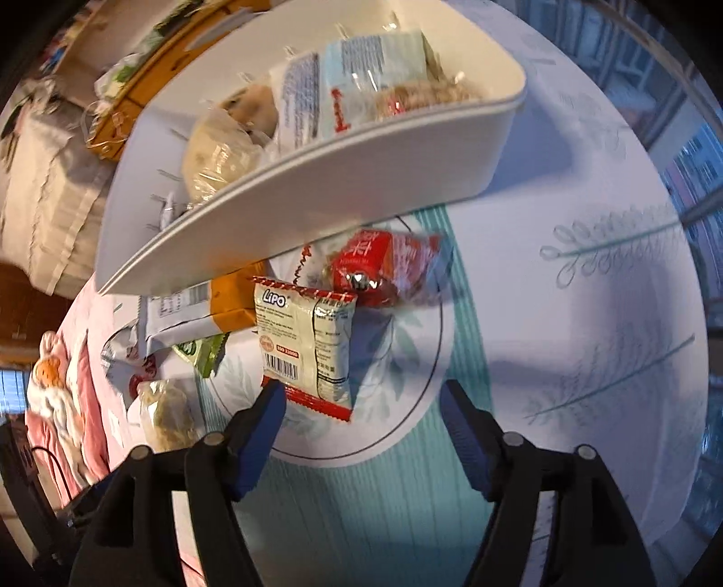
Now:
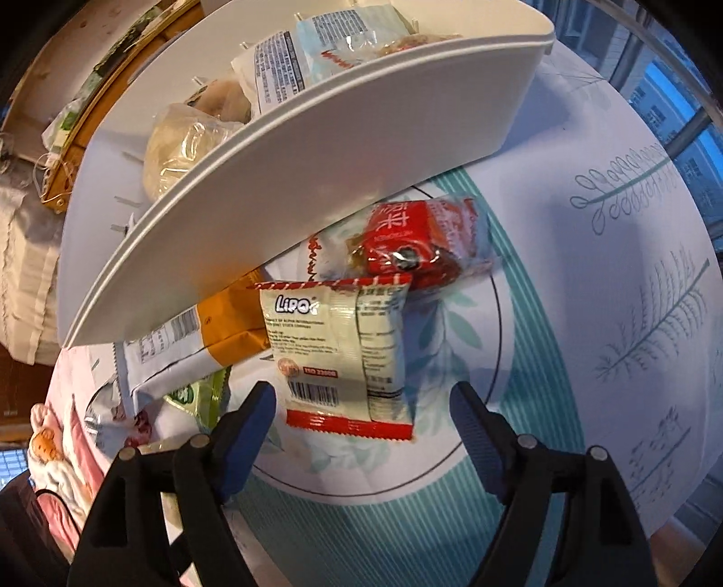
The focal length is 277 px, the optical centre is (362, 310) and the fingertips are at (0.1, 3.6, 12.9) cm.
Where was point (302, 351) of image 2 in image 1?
[277, 333]
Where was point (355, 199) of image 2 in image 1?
[344, 222]
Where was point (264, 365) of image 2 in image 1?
[253, 338]
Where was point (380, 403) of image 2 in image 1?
[325, 385]
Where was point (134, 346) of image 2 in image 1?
[157, 302]
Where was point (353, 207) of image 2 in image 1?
[342, 227]
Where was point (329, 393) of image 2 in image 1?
[291, 368]
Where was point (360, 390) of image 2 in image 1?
[313, 372]
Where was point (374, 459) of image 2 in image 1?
[317, 430]
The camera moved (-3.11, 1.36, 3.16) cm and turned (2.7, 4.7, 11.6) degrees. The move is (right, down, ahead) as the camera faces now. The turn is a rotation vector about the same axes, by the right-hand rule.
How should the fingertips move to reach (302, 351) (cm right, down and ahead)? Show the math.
In image 1: (277, 333)
Lens distortion: small
Without the rotation = (277, 333) rotated by (-2.7, -4.7, -11.6) degrees = (259, 367)
Shift in x = 259 - 302 = -43 px
Pixels from centre = 259 - 362 = -103 px
Depth = (focal length × move right - pixels from centre × move ahead) / shift = (277 × (-3.11) - (-103) × 3.16) / (-43) = (-861.47 - (-325.48)) / (-43) = -535.99 / (-43) = 12.5 cm
Right of the camera = (x - centre x) × depth / focal length = (302 - 362) × 12.5 / 277 = -2.7 cm
Down from the camera = (y - centre y) × depth / focal length = (351 - 310) × 12.5 / 277 = 1.9 cm
From the fingertips = (right, down, depth) - fingertips = (-2.7, 1.9, 12.5) - (0.1, 3.6, 12.9) = (-2.8, -1.7, -0.4) cm
Is that point where the fingertips would close? no
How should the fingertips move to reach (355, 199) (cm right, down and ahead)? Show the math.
In image 1: (344, 222)
Lens distortion: small
Without the rotation = (344, 222) rotated by (-2.7, -4.7, -11.6) degrees = (305, 243)
Shift in x = 305 - 355 = -50 px
Pixels from centre = 305 - 362 = -57 px
Depth = (focal length × move right - pixels from centre × move ahead) / shift = (277 × (-3.11) - (-57) × 3.16) / (-50) = (-861.47 - (-180.12)) / (-50) = -681.35 / (-50) = 13.6 cm
Right of the camera ≈ -0.4 cm
Down from the camera ≈ -5.8 cm
From the fingertips = (right, down, depth) - fingertips = (-0.4, -5.8, 13.6) - (0.1, 3.6, 12.9) = (-0.5, -9.4, 0.7) cm
Is that point where the fingertips would close? no
